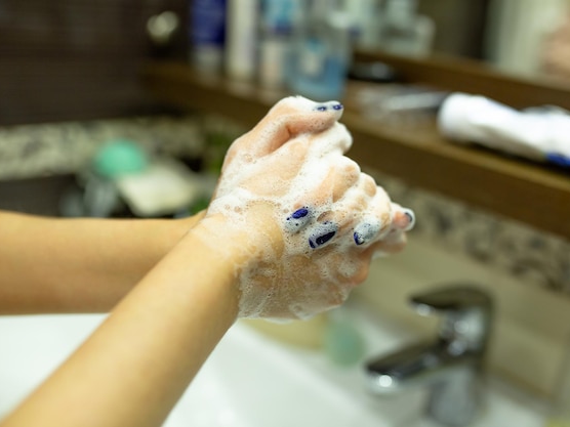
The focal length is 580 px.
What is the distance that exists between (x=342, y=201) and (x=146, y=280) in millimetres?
156

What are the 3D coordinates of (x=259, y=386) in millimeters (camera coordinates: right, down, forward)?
(-35, 240, 802)

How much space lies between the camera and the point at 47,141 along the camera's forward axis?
3.19 ft

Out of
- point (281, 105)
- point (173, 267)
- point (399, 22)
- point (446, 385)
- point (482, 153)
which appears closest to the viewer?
point (173, 267)

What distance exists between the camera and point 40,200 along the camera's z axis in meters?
1.00

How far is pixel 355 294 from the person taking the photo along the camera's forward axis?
0.95m

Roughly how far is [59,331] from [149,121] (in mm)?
409

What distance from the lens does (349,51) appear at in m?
0.85

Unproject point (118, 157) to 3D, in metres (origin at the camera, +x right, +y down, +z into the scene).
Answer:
(-0.28, -0.09, 0.97)

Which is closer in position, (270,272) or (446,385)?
(270,272)

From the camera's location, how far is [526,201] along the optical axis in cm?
52

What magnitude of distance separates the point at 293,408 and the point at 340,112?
444 mm

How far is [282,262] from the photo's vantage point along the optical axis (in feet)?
1.42

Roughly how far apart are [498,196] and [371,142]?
160 mm

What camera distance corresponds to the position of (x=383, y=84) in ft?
2.71

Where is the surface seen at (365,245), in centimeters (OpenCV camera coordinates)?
(6, 2, 45)

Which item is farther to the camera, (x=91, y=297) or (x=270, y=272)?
(x=91, y=297)

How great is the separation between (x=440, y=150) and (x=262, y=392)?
0.42m

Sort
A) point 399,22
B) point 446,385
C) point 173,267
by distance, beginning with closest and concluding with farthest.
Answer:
point 173,267 → point 446,385 → point 399,22

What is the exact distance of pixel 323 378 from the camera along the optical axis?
30.7 inches

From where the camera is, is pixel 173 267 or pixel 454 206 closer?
pixel 173 267

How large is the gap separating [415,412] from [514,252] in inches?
9.4

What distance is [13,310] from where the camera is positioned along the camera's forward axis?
20.8 inches
